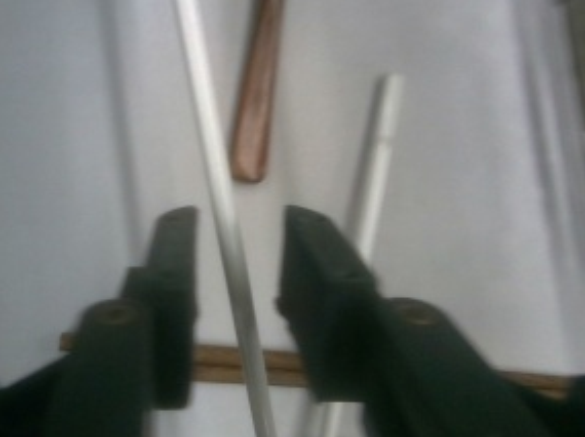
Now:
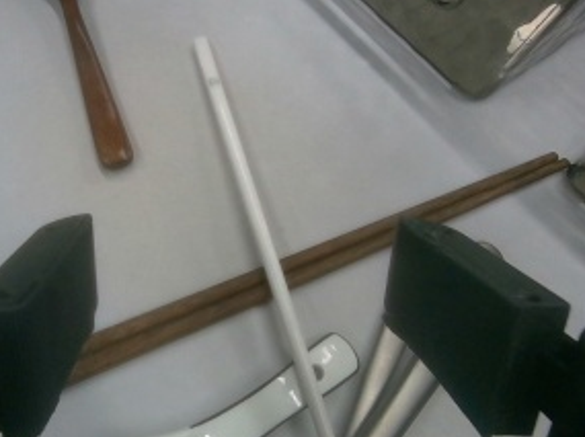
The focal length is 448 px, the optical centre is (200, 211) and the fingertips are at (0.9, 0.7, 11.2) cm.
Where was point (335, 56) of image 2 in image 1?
[514, 170]
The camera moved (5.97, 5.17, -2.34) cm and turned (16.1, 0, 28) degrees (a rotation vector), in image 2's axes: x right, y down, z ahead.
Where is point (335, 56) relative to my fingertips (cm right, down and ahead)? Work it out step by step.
Match in image 1: (514, 170)
Lens distortion: small
Without the rotation = (514, 170) rotated by (-16.1, 0, -28) degrees = (479, 152)
Parallax in x = 479 - 335 = 144 px
Pixels from centre = 479 - 200 = 279 px
Depth = (focal length × move right - pixels from centre × move ahead) / parallax = (448 × 5.97 - 279 × (-2.34)) / 144 = (2674.56 - (-652.86)) / 144 = 3327.42 / 144 = 23.1 cm
Right of the camera = (x - centre x) × depth / focal length = (335 - 200) × 23.1 / 448 = 7.0 cm
Down from the camera = (y - centre y) × depth / focal length = (56 - 211) × 23.1 / 448 = -8.0 cm
Offset = (right, down, depth) - fingertips = (7.0, -8.0, 23.1) - (0.9, 0.7, 11.2) = (6.1, -8.7, 11.9) cm
Is that point where the fingertips would close? no
